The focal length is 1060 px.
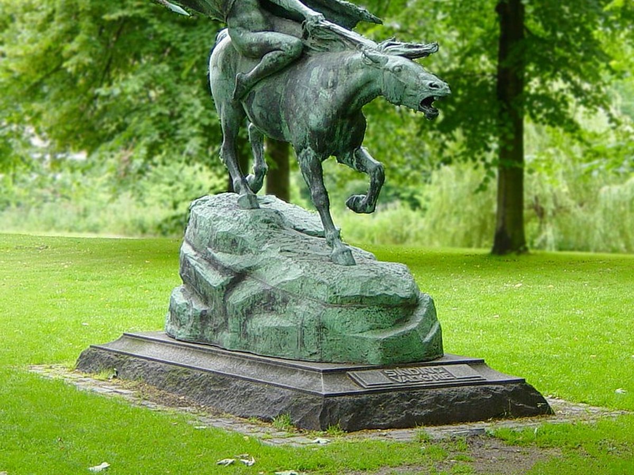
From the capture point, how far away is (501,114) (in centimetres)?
2061

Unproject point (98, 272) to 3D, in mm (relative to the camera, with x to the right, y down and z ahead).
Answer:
(-3504, 563, 17078)

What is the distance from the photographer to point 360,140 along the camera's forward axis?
8.80 m

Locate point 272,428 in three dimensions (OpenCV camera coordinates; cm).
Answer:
(-31, 135, 752)

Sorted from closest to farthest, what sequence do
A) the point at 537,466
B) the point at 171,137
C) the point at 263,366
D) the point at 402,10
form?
the point at 537,466 < the point at 263,366 < the point at 171,137 < the point at 402,10

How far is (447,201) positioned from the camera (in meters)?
26.8

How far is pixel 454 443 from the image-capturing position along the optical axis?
711cm

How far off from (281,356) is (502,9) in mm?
14458

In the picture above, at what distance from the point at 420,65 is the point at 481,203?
18.6m

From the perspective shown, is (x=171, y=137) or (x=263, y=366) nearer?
(x=263, y=366)

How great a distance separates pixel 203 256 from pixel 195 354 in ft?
2.94

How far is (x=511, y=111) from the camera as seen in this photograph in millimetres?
20625

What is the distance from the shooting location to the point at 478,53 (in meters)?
22.5

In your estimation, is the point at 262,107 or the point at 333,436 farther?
the point at 262,107

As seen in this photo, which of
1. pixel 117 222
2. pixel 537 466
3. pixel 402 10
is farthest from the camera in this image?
pixel 117 222

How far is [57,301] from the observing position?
14.9 meters

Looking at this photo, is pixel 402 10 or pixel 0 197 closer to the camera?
pixel 402 10

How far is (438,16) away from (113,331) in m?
15.0

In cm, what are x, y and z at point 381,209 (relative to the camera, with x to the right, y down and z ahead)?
(279, -123, 4631)

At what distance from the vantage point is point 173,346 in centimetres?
915

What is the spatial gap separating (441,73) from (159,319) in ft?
34.8

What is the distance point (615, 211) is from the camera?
2586 centimetres

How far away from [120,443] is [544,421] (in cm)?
317
